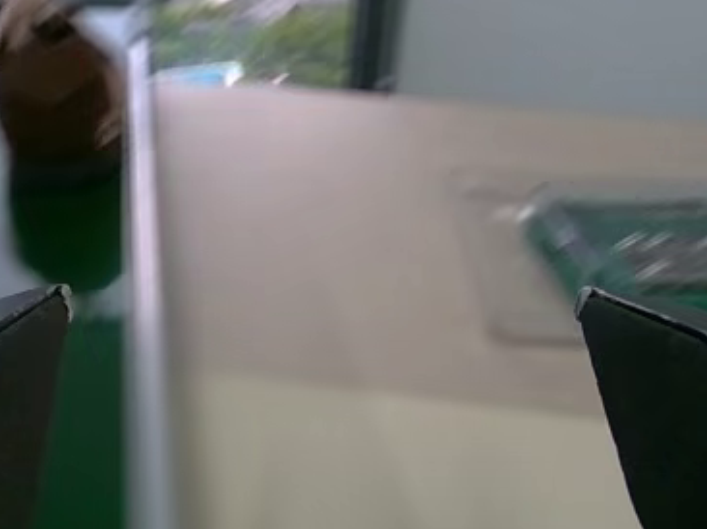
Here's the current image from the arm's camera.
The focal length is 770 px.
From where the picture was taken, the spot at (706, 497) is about 3.2 inches away.
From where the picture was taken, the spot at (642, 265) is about 16.5 inches away.
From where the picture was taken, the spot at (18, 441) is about 3.1 inches away.
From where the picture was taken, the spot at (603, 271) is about 16.4 inches away.
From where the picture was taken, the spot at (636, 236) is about 17.4 inches away.
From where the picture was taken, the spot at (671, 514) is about 3.4 inches away.
